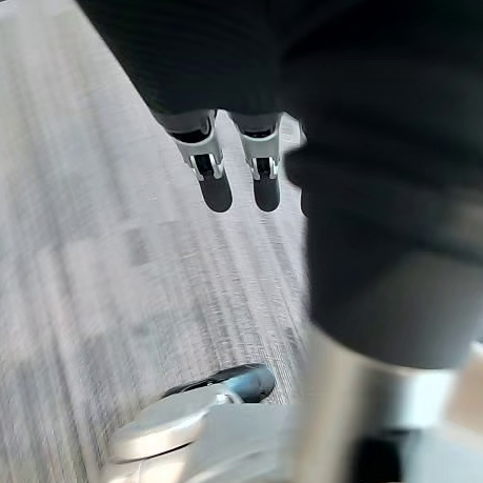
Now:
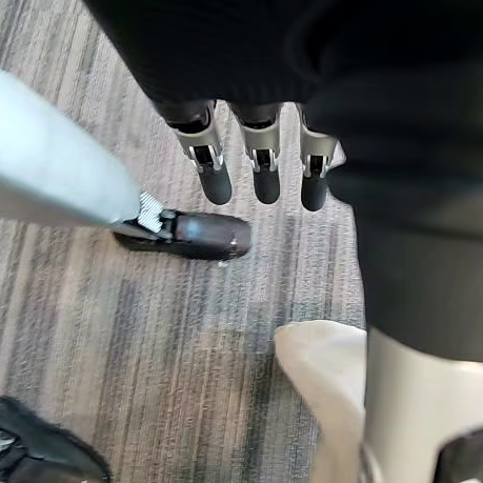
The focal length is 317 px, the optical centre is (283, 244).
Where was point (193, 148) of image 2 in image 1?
on the gripper
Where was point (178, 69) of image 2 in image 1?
on the gripper
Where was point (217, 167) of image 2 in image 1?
on the gripper
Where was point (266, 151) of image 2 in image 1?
on the gripper
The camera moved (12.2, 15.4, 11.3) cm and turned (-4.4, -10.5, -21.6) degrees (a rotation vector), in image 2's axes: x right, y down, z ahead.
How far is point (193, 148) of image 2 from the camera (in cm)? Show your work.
Match in image 1: it moves with the camera, so can't triangulate
Depth by eye ≈ 14.1 cm
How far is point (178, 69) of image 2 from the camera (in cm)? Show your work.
Match in image 1: it moves with the camera, so can't triangulate
Depth by eye ≈ 7.5 cm
